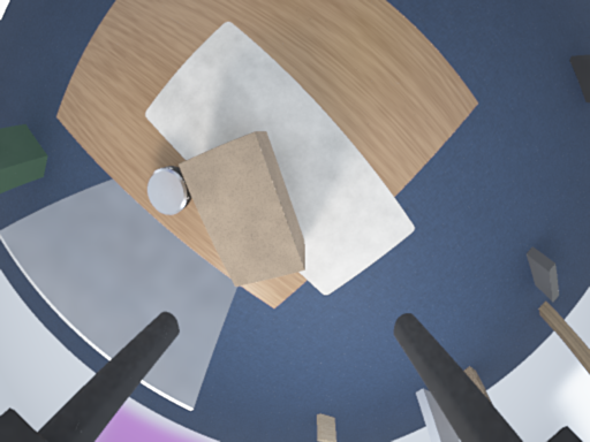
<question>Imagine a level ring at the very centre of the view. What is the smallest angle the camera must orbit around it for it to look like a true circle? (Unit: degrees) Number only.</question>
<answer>21</answer>
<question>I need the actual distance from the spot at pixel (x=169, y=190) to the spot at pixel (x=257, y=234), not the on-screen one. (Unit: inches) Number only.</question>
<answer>7.2</answer>
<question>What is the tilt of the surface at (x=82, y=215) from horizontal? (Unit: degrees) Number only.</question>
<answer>90</answer>
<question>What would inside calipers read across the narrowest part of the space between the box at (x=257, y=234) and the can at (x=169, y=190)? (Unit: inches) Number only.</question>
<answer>1.6</answer>
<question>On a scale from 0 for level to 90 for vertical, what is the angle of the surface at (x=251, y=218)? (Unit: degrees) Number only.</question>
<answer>0</answer>
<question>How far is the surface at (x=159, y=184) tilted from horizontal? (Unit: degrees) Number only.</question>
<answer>0</answer>
